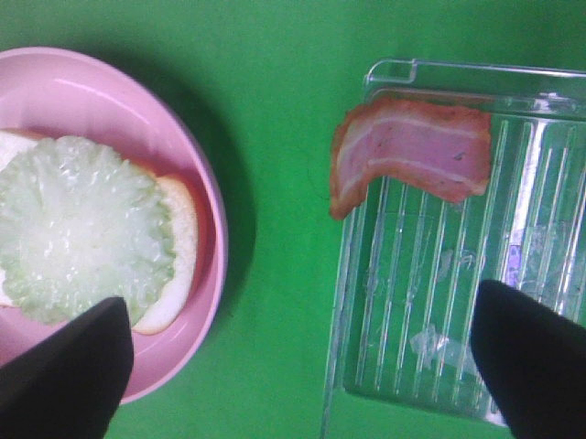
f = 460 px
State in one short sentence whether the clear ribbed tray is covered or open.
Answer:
The clear tray is open.
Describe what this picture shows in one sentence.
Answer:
A pink dish holding bread topped with a pale green lettuce-like piece sits on a green surface beside a clear ribbed tray with a bacon strip over its edge, with dark gripper fingers at the bottom corners.
gripper-frame offset to the bacon @ (412, 151) in centimeters? Digits only. Count right and down and forward as positive.
Answer:
(6.4, -1.3, 12.8)
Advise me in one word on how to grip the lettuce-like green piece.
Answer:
Gently
